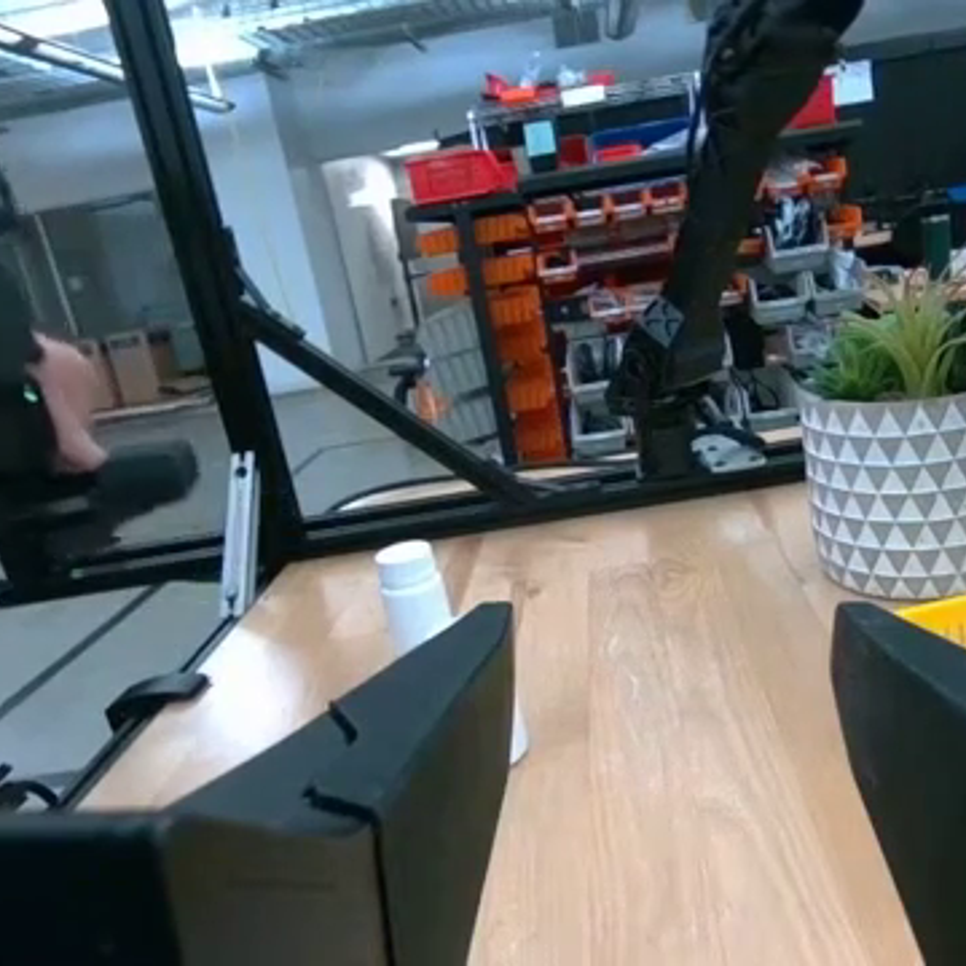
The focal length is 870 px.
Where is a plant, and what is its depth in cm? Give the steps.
Pixel: (913, 352)
Endpoints: (902, 281), (909, 398)
Size in the image = sqrt((909 - 902)**2 + (398 - 281)**2) = 117 px
Physical size ~ 7.2 cm
Distance from the camera = focal length * physical size / size in the image = 870 * 7.2 / 117 = 53.5 cm
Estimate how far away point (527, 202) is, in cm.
234.3
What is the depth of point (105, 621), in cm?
300.6
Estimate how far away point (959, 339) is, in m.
0.499
